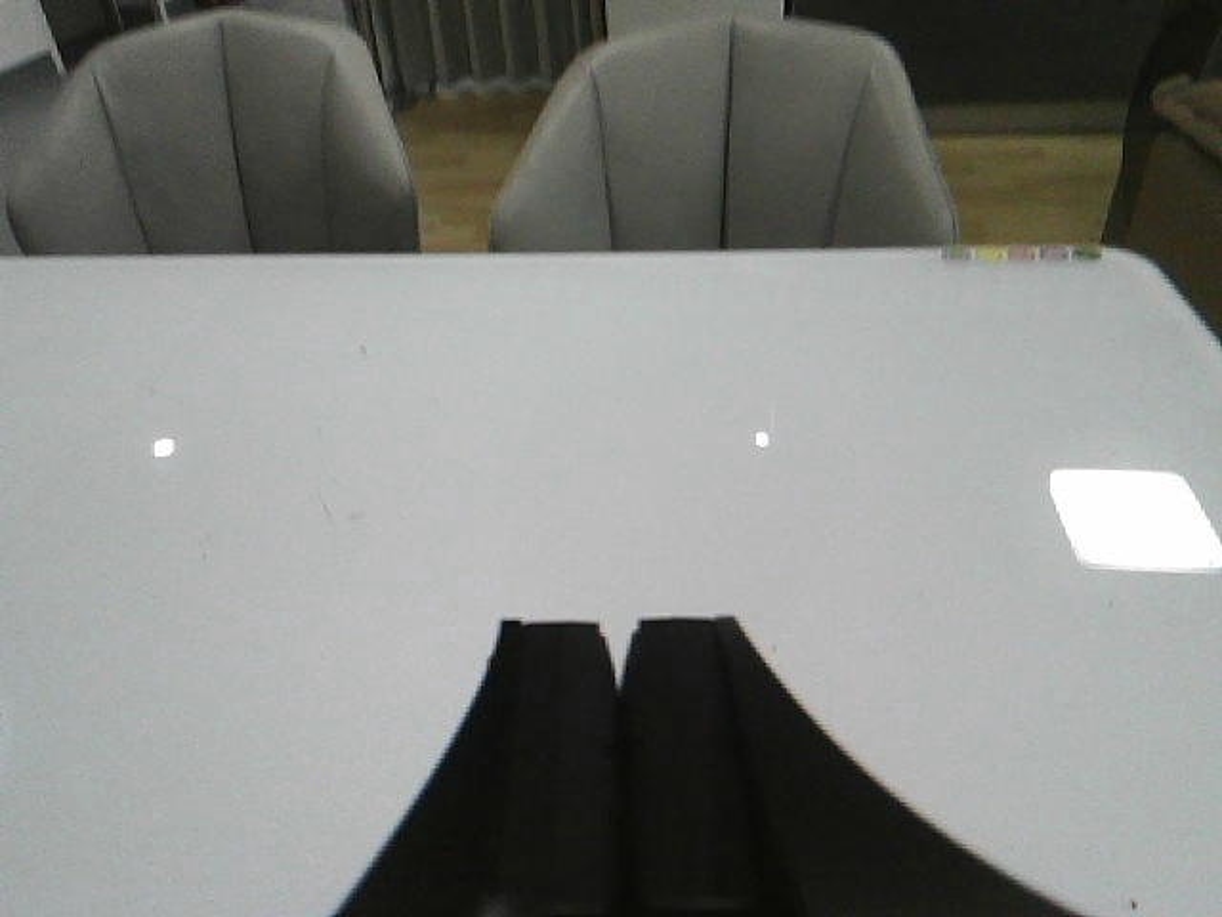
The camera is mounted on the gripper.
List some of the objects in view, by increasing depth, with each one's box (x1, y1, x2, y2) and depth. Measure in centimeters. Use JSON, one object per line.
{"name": "small multicolored strip", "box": [943, 245, 1104, 264], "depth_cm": 87.2}
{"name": "gray upholstered chair", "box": [491, 17, 957, 250], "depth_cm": 105.7}
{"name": "gray upholstered chair", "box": [8, 11, 418, 254], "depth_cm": 122.7}

